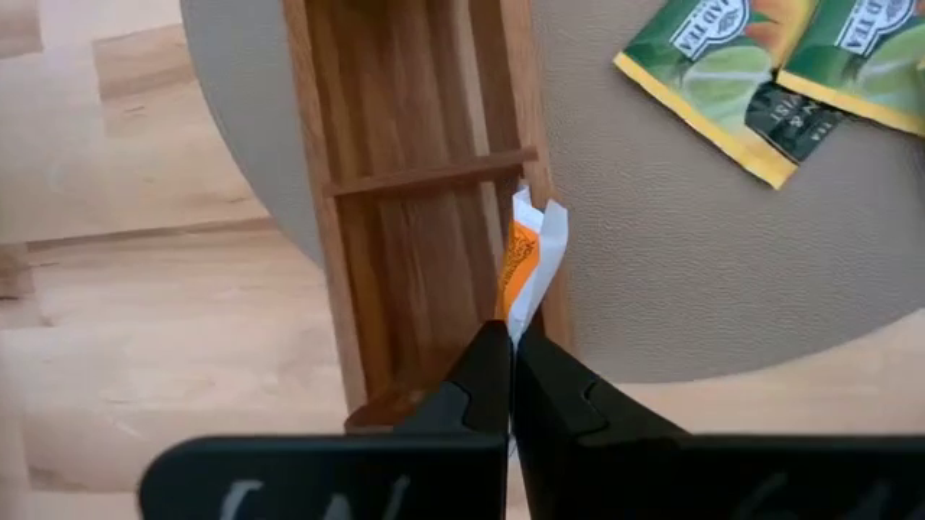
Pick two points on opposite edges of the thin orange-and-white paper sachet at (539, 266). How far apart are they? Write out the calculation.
Actual span ~ 1.2 cm
Endpoints: (505, 262), (558, 269)
Span in the image = sqrt((558 - 505)**2 + (269 - 262)**2) = 53 px
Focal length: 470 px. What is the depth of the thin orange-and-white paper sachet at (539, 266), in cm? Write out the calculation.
Depth = focal length * actual span / span in the image = 470 * 1.2 / 53 = 10.6 cm
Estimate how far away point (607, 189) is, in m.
0.183
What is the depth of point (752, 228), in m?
0.174
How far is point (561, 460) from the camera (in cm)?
6.4
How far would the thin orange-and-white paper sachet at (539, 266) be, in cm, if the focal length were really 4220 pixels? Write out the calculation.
Depth = focal length * actual span / span in the image = 4220 * 1.2 / 53 = 95.5 cm
